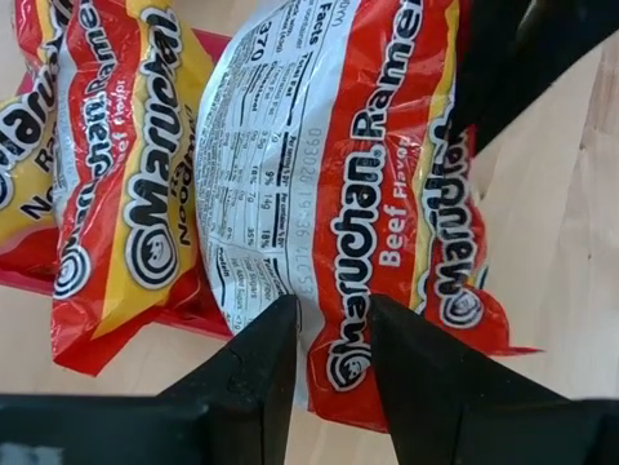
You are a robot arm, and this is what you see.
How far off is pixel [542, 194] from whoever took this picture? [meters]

0.255 m

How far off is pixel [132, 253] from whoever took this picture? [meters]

0.119 m

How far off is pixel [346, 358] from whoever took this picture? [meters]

0.106 m

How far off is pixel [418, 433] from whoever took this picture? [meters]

0.074 m

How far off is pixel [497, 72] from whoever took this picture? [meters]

0.122 m

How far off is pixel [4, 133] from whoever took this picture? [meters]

0.133 m

